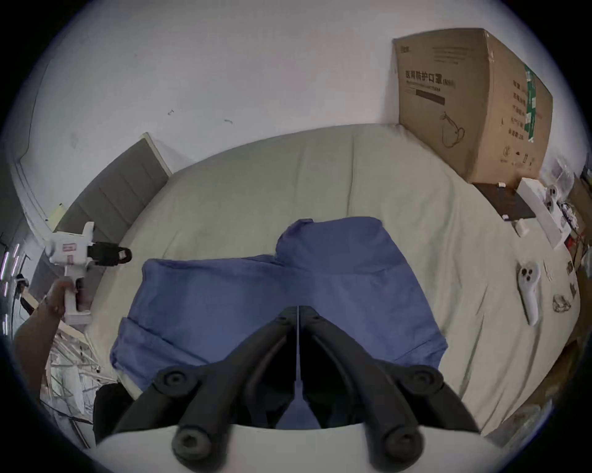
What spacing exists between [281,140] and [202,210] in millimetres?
519

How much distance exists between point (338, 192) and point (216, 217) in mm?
334

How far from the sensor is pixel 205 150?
91.9cm

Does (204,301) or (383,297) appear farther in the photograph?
(204,301)

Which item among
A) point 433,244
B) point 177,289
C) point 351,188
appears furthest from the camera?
point 351,188

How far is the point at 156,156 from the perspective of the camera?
0.86m

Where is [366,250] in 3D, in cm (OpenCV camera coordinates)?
(12.4, 2.4, 29.0)

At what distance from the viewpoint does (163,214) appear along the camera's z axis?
23.46 inches

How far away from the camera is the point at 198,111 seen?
2.375ft

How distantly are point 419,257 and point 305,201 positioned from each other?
0.28 metres

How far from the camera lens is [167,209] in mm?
610

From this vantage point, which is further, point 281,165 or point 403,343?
point 281,165

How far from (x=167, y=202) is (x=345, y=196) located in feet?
2.54

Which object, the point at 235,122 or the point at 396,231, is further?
the point at 235,122

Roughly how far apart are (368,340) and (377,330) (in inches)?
0.75

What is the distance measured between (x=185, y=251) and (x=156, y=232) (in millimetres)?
263

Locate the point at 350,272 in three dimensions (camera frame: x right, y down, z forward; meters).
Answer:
(0.088, 0.059, 0.272)

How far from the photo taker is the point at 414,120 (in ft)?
1.84

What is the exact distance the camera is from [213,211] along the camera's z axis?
1.600 feet

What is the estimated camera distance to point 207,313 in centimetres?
27.6

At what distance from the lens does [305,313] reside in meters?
0.10

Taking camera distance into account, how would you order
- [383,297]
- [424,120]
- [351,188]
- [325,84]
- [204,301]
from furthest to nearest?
[325,84]
[424,120]
[351,188]
[204,301]
[383,297]

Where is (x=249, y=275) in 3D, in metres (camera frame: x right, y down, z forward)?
(-0.086, 0.071, 0.310)
